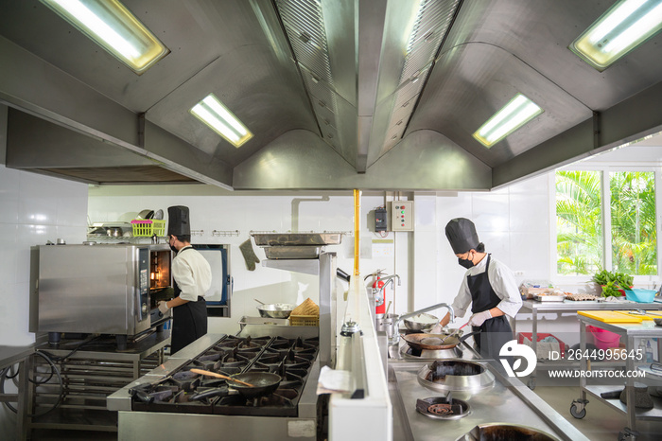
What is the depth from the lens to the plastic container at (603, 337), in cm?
432.6
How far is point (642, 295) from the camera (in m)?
4.086
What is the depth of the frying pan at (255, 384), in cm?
164.5
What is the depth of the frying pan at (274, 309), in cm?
349.8
